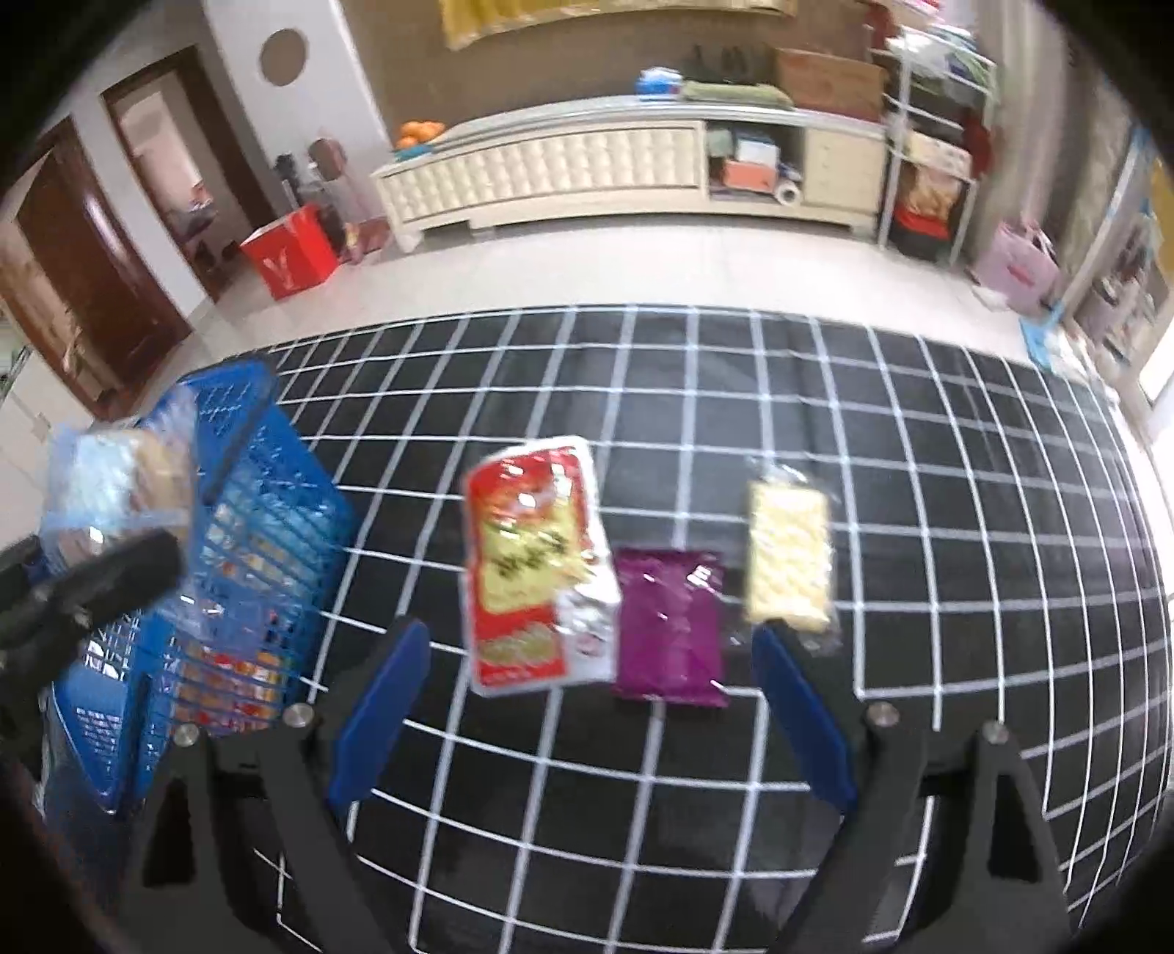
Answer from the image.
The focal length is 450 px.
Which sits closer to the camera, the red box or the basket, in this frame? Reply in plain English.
The basket, by the look of it.
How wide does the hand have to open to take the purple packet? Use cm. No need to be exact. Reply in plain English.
I'd estimate 5 cm.
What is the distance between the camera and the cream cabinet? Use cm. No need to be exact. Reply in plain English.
I'd estimate 115 cm.
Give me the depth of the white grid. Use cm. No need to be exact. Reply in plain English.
It's 28 cm away.
